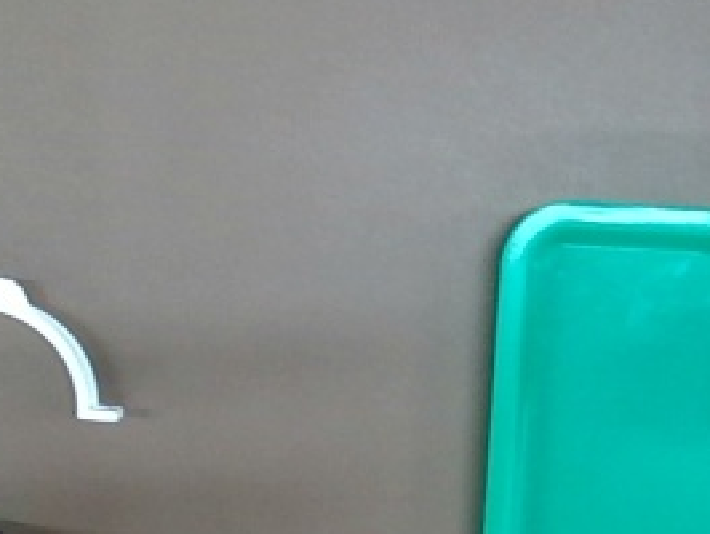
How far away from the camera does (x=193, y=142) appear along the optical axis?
1.947ft

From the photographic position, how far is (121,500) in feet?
1.978

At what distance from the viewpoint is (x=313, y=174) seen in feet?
1.943

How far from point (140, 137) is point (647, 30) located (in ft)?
0.959

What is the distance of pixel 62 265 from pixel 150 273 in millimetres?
51

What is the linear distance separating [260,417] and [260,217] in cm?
11.6

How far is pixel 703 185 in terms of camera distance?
0.586 meters

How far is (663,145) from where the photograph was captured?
0.586m

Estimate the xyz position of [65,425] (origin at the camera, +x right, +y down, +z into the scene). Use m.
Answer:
(-0.168, 0.093, 0.602)

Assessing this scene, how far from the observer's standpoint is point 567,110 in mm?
587

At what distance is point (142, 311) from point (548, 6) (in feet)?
0.943

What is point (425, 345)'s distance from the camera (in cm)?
59.4

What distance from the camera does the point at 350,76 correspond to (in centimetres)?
59.0

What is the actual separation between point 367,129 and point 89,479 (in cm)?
25.9

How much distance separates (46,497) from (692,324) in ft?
1.279

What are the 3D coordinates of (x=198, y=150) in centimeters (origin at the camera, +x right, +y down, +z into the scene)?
(-8.8, -6.5, 59.4)

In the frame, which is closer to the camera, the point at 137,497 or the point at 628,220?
the point at 628,220

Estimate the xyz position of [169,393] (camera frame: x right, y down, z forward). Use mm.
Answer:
(-107, 74, 600)

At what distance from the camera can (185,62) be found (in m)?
0.592
